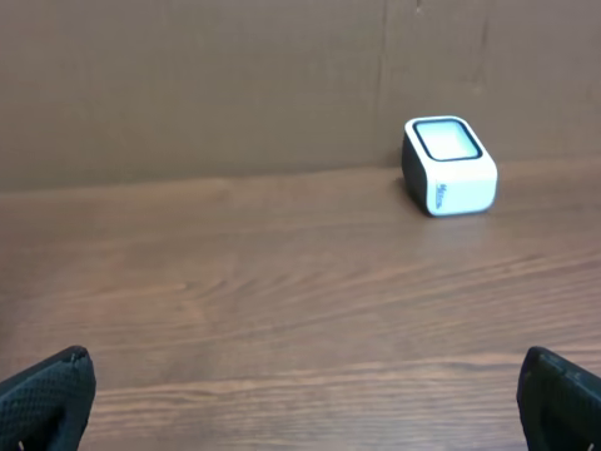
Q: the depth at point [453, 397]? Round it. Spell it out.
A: Twenty-nine centimetres.
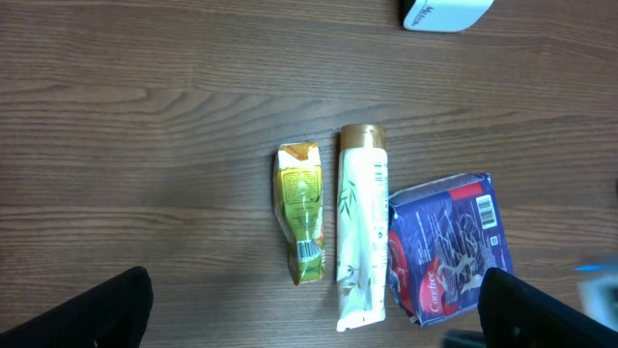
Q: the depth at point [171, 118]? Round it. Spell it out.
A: Thirty-three centimetres.
